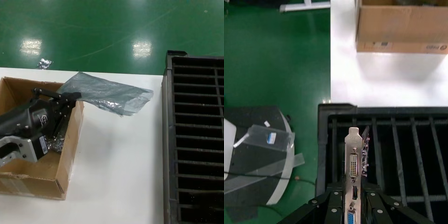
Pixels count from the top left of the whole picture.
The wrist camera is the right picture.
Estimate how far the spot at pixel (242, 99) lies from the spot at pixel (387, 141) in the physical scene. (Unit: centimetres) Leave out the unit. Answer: 124
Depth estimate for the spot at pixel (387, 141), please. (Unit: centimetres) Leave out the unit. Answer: 41
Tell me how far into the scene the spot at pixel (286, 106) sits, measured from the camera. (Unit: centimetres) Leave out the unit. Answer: 132
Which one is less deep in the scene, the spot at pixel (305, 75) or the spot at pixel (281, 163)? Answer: spot at pixel (281, 163)
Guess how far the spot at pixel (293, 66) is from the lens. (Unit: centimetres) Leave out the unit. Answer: 147
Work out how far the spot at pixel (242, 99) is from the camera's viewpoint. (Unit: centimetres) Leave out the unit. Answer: 135
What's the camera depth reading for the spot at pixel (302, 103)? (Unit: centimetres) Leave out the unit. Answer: 133
